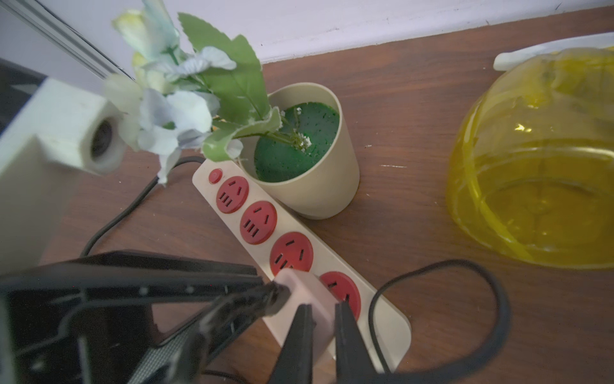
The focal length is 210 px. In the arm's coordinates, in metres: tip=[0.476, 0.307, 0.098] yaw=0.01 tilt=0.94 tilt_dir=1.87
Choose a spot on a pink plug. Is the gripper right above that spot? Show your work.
Pink plug: pixel (309, 289)
Going straight down, the gripper lands at: (320, 314)
Gap right in the image ≈ -0.007 m
Gap up in the image ≈ 0.011 m
Image right, in the arm's axes = (cos(yaw), sin(yaw)) = (cos(0.01), sin(0.01)) = (1.000, 0.010)
Image up, in the arm's axes = (-sin(yaw), cos(yaw)) = (-0.010, 1.000)
Move = gap right × image right + gap up × image up = -0.007 × (1.000, 0.010) + 0.011 × (-0.010, 1.000) = (-0.007, 0.011) m
Goal = tip + move = (0.476, 0.307) + (-0.007, 0.011) = (0.469, 0.318) m
Length of the move = √((-0.007)² + 0.011²) = 0.013 m
Lined up (within 0.02 m)? 0.013 < 0.02, so yes
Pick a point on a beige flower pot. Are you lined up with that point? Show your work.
Beige flower pot: pixel (309, 180)
Going straight down, the gripper lands at: (320, 314)
Gap right in the image ≈ -0.012 m
Gap up in the image ≈ 0.075 m
Image right, in the arm's axes = (cos(yaw), sin(yaw)) = (cos(0.01), sin(0.01)) = (1.000, 0.010)
Image up, in the arm's axes = (-sin(yaw), cos(yaw)) = (-0.010, 1.000)
Move = gap right × image right + gap up × image up = -0.012 × (1.000, 0.010) + 0.075 × (-0.010, 1.000) = (-0.013, 0.075) m
Goal = tip + move = (0.476, 0.307) + (-0.013, 0.075) = (0.463, 0.382) m
Length of the move = √((-0.013)² + 0.075²) = 0.076 m
Lined up (within 0.02 m)? 0.076 ≥ 0.02, so no
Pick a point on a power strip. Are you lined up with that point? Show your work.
Power strip: pixel (258, 221)
Going straight down, the gripper lands at: (320, 314)
Gap right in the image ≈ -0.078 m
Gap up in the image ≈ 0.066 m
Image right, in the arm's axes = (cos(yaw), sin(yaw)) = (cos(0.01), sin(0.01)) = (1.000, 0.010)
Image up, in the arm's axes = (-sin(yaw), cos(yaw)) = (-0.010, 1.000)
Move = gap right × image right + gap up × image up = -0.078 × (1.000, 0.010) + 0.066 × (-0.010, 1.000) = (-0.079, 0.065) m
Goal = tip + move = (0.476, 0.307) + (-0.079, 0.065) = (0.397, 0.372) m
Length of the move = √((-0.079)² + 0.065²) = 0.102 m
Lined up (within 0.02 m)? 0.102 ≥ 0.02, so no
